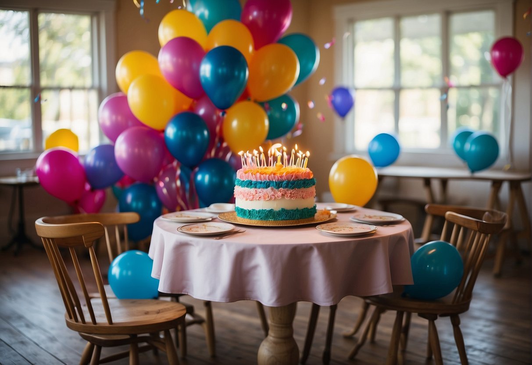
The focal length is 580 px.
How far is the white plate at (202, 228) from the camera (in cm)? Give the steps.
Edges: (177, 231), (234, 226)
True span ≈ 22.8 cm
Apparent span = √((234 − 177)² + (231 − 226)²) = 57 px
Distance = focal length × true span ÷ apparent span = 580 × 22.8 ÷ 57 = 232.0 cm
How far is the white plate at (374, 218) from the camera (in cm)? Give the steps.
Edges: (350, 218), (404, 218)
True span ≈ 24.0 cm
Apparent span = 404 − 350 = 54 px
Distance = focal length × true span ÷ apparent span = 580 × 24.0 ÷ 54 = 257.8 cm
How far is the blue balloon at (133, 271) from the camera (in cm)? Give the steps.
Edges: (107, 280), (158, 280)
True span ≈ 23.0 cm
Apparent span = 158 − 107 = 51 px
Distance = focal length × true span ÷ apparent span = 580 × 23.0 ÷ 51 = 261.6 cm
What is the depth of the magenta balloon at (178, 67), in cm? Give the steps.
Edges: (188, 37), (188, 97)
True span ≈ 38.0 cm
Apparent span = 97 − 37 = 60 px
Distance = focal length × true span ÷ apparent span = 580 × 38.0 ÷ 60 = 367.3 cm
